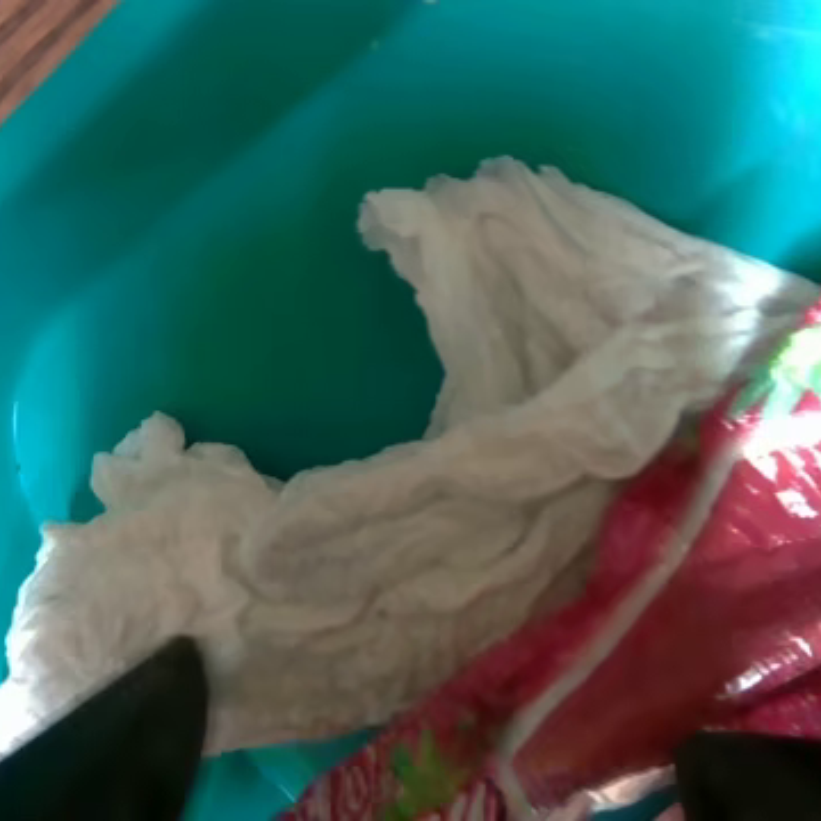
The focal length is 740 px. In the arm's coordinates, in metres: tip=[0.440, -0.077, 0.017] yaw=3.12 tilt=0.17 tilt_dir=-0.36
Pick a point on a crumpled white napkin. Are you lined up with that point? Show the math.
Crumpled white napkin: pixel (397, 502)
Going straight down, the gripper lands at: (435, 675)
Gap right in the image ≈ -0.005 m
Gap up in the image ≈ 0.025 m
Image right, in the arm's axes = (cos(yaw), sin(yaw)) = (cos(3.12), sin(3.12)) = (-1.000, 0.022)
Image up, in the arm's axes = (-sin(yaw), cos(yaw)) = (-0.022, -1.000)
Move = gap right · image right + gap up · image up = -0.005 · (-1.000, 0.022) + 0.025 · (-0.022, -1.000) = (0.004, -0.025) m
Target = tip + move = (0.440, -0.077) + (0.004, -0.025) = (0.444, -0.102) m
Length of the move = √(0.004² + (-0.025)²) = 0.025 m
Lined up (within 0.02 m)? 0.025 ≥ 0.02, so no
